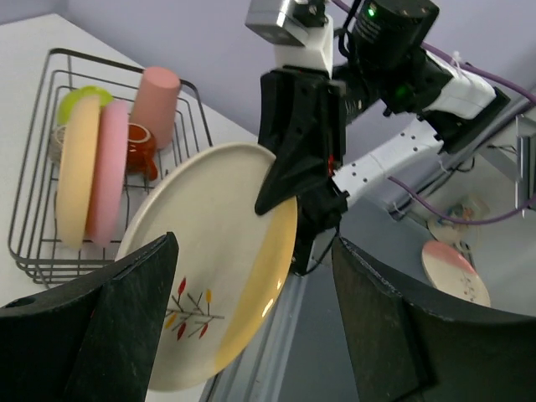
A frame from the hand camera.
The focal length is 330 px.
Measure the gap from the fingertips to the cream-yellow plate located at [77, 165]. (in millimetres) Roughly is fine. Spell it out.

two hundred seventy-two millimetres

